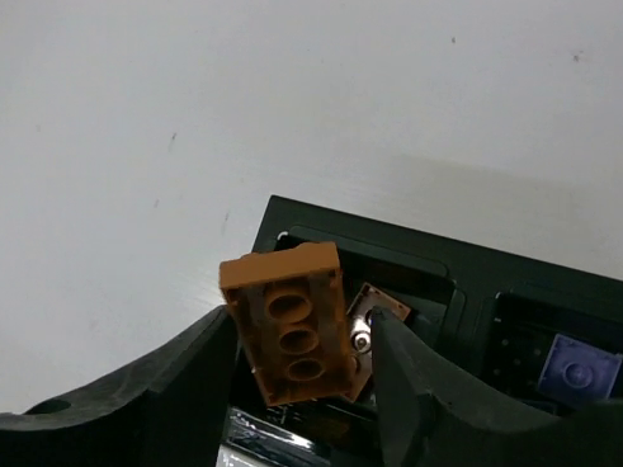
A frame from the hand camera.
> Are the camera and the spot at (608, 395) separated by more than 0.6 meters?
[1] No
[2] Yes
1
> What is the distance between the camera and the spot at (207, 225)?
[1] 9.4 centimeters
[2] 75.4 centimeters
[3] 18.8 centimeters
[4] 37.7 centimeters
4
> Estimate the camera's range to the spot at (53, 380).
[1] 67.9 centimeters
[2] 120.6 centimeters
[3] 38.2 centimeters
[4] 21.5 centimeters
3
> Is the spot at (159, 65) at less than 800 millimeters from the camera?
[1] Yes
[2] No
1
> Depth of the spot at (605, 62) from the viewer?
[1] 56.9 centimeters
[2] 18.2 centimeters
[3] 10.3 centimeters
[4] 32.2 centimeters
4
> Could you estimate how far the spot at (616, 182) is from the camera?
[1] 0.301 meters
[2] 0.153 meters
1
